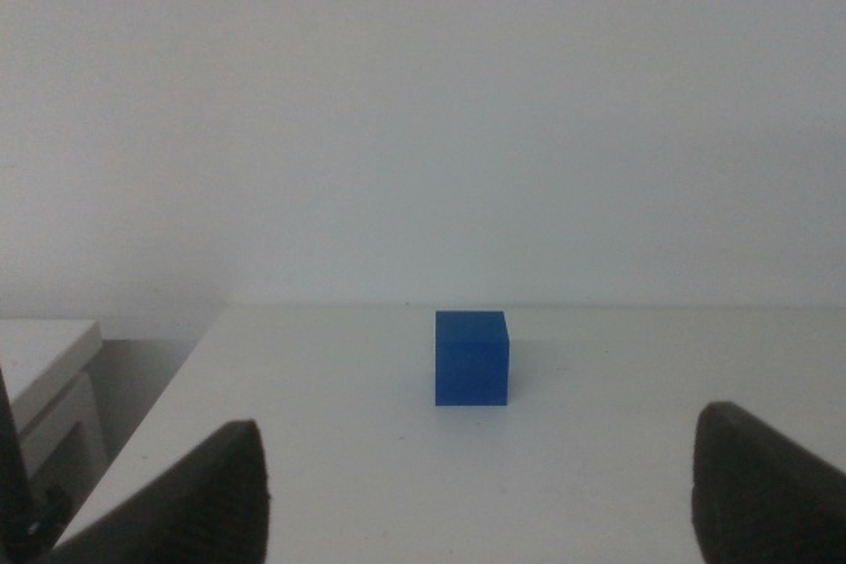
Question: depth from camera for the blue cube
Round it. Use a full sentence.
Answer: Looking through the camera, the blue cube is about 48 centimeters away.

